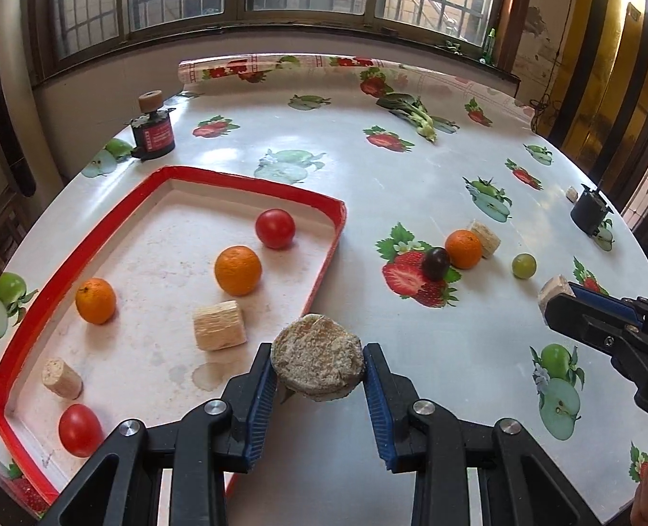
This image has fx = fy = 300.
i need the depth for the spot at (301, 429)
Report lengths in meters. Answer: 0.155
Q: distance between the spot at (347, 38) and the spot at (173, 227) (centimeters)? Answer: 125.5
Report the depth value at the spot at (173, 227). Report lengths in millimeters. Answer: 252
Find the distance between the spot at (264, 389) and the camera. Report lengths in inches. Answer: 3.5
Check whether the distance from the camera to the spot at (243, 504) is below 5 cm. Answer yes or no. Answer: No.
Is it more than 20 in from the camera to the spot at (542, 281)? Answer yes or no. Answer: No.
